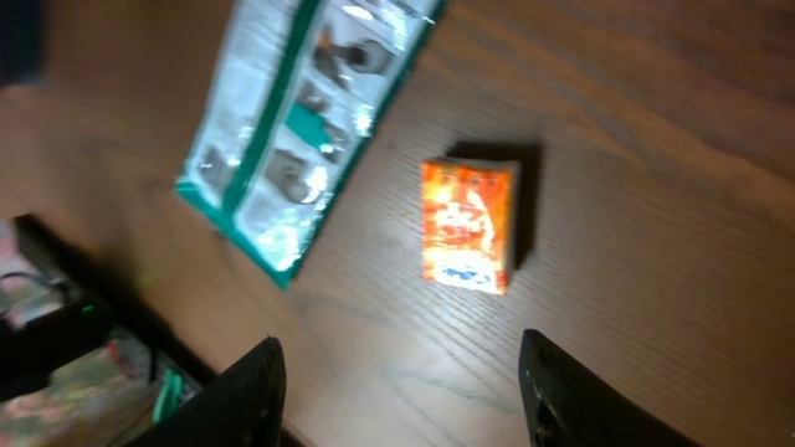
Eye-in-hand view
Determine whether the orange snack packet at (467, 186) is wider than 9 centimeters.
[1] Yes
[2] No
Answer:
2
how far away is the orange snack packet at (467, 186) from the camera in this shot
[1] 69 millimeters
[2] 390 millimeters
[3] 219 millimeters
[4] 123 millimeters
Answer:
3
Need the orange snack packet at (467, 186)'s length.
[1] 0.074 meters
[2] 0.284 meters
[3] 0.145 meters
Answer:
1
